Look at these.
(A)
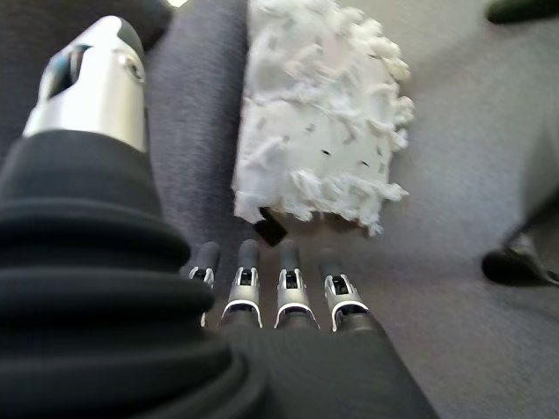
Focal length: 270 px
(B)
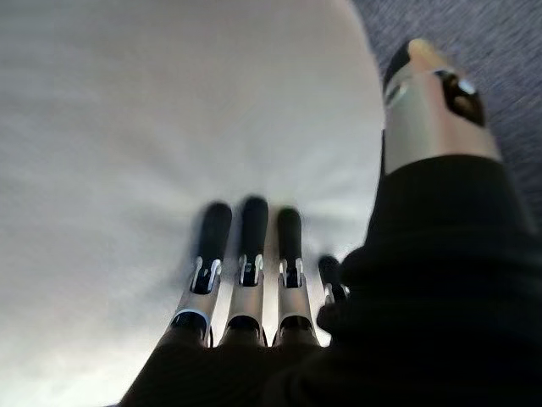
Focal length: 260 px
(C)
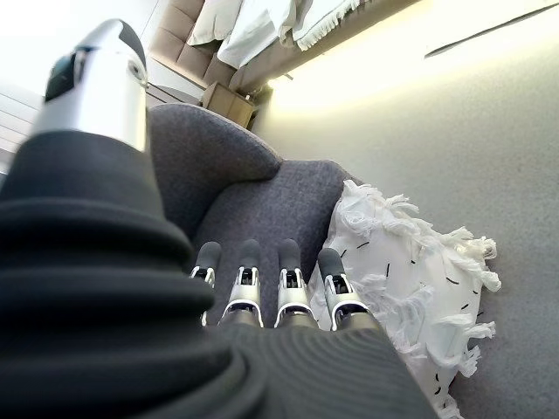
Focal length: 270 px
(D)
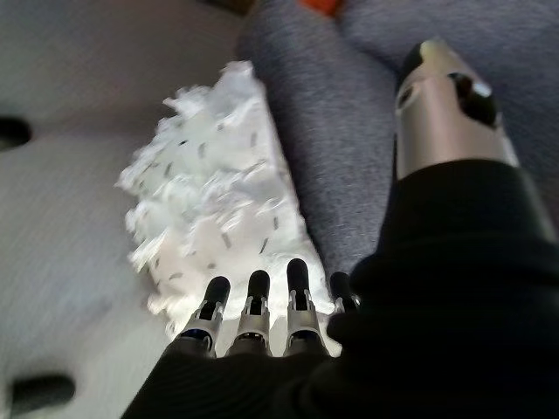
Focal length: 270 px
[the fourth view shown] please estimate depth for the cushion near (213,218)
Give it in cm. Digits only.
37.0
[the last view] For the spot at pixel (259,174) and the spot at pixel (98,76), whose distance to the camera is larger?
spot at pixel (98,76)
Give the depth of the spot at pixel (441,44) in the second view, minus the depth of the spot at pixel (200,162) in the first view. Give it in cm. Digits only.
-10.9
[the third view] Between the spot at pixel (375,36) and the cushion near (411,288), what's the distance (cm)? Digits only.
93.9
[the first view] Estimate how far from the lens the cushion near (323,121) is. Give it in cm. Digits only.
43.7
